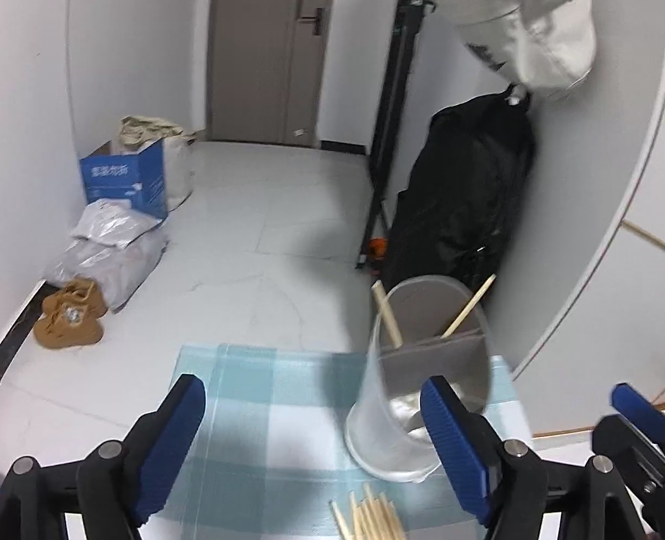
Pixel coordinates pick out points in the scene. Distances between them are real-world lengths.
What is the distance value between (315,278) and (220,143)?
65.83 inches

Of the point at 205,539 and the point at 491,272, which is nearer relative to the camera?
the point at 205,539

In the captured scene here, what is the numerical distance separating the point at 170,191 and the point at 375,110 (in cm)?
155.4

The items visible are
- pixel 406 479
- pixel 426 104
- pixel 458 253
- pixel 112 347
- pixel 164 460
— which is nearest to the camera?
pixel 164 460

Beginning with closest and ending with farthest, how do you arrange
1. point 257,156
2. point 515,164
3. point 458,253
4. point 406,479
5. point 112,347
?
point 406,479 < point 515,164 < point 458,253 < point 112,347 < point 257,156

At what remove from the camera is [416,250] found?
1.856 ft

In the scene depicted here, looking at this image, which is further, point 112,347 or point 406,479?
point 112,347

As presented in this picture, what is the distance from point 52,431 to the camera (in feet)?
1.79

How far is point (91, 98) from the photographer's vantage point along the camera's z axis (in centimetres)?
95.1

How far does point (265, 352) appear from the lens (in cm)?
39.4

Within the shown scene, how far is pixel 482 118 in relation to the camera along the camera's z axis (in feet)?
1.46

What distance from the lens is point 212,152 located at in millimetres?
2106

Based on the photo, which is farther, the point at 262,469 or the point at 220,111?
the point at 220,111

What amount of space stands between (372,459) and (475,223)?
0.35m

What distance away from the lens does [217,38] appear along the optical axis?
6.072 feet

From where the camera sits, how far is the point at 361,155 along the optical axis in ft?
7.86

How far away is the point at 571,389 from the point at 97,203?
152.3 cm

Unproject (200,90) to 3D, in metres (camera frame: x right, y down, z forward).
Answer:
(-0.924, -1.315, 2.042)

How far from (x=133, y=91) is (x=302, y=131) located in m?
1.30

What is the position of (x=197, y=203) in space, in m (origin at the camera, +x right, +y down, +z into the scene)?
(-0.643, -0.326, 1.503)

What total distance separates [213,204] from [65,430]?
1.19m

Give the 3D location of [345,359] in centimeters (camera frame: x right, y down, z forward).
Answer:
(1.7, 11.0, 40.6)

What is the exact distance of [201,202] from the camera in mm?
1520
